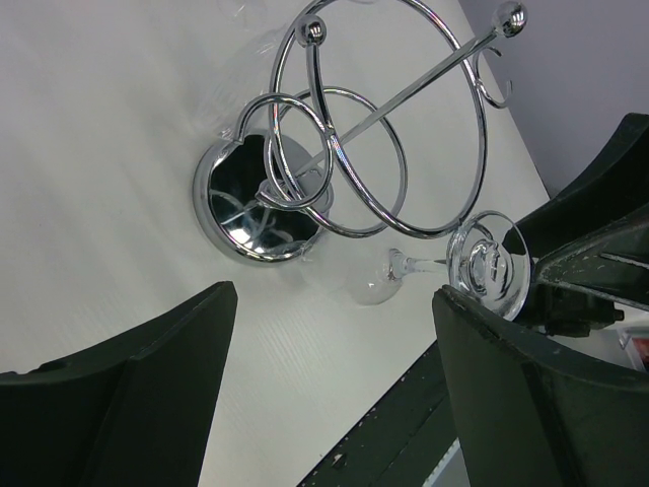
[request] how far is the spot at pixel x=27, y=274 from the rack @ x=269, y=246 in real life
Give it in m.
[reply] 0.204
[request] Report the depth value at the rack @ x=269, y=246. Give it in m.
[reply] 0.409
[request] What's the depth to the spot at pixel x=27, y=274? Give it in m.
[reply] 0.310
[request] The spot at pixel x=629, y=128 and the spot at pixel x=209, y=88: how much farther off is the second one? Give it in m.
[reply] 0.171
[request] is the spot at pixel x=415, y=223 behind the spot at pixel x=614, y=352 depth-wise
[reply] No.
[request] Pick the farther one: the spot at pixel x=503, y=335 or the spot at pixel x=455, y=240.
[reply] spot at pixel x=455, y=240
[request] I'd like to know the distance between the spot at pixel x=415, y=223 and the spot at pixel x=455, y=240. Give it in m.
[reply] 0.314
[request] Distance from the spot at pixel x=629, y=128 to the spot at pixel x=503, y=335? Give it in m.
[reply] 0.229
